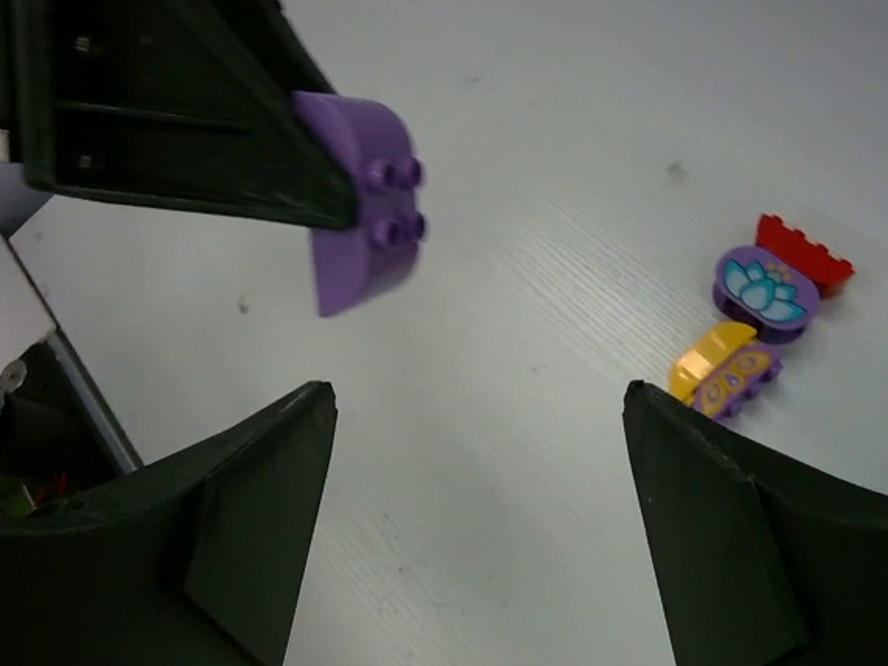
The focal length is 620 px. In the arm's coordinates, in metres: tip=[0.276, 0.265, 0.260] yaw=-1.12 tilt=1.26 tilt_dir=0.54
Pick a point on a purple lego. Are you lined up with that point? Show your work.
Purple lego: pixel (361, 263)
Where the gripper would land if lowered vertically: (590, 498)
Error right in the image ~ -0.031 m
Error up in the image ~ 0.037 m
Image right, in the arm's axes = (cos(yaw), sin(yaw)) = (cos(-1.12), sin(-1.12)) = (0.436, -0.900)
Image up, in the arm's axes = (-sin(yaw), cos(yaw)) = (0.900, 0.436)
Move = error right * image right + error up * image up = -0.031 * (0.436, -0.900) + 0.037 * (0.900, 0.436) = (0.020, 0.044) m
Goal = tip + move = (0.276, 0.265) + (0.020, 0.044) = (0.296, 0.309) m
Length of the move = sqrt(0.020**2 + 0.044**2) = 0.048 m
Lined up (within 0.02 m)? 0.048 >= 0.02, so no
